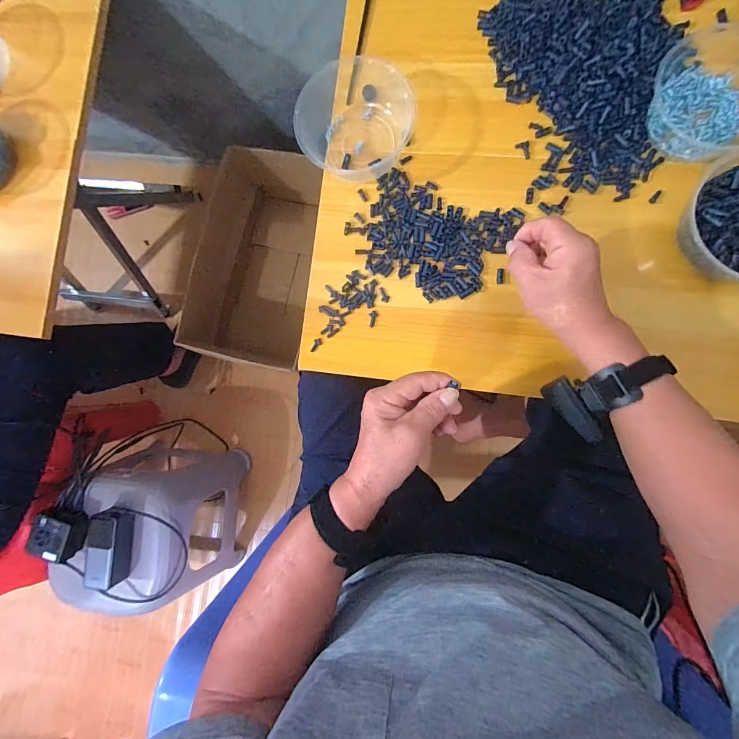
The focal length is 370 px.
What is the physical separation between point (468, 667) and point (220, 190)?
1002 mm

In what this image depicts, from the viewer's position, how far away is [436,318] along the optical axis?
467mm

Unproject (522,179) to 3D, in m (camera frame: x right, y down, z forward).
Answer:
(0.188, -0.234, 0.458)

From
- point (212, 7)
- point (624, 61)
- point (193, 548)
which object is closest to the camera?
point (624, 61)

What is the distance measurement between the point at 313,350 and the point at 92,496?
630 millimetres

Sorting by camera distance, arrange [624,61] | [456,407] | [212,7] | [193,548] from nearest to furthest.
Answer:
1. [456,407]
2. [624,61]
3. [212,7]
4. [193,548]

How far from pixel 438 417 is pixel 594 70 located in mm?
447

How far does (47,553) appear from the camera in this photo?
2.334 feet

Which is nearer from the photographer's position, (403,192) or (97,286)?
(403,192)

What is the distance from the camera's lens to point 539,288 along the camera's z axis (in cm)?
35.4

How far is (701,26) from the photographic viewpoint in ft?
1.428

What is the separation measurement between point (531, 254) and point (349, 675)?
1.264 ft

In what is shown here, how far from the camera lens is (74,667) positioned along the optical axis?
1.133 meters

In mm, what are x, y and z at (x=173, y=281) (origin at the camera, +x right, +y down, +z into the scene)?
(-611, -274, 1154)

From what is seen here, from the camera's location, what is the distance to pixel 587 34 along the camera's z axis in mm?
426

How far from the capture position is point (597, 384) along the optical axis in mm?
344

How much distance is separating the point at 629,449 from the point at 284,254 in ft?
3.083

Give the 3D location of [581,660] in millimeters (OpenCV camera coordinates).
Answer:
(156, 215, 273)

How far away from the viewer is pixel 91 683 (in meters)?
1.116

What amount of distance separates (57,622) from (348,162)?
1.620 metres

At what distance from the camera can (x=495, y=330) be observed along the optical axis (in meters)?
0.458

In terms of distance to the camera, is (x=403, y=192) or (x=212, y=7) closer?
(x=403, y=192)

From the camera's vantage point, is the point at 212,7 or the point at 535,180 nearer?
the point at 535,180
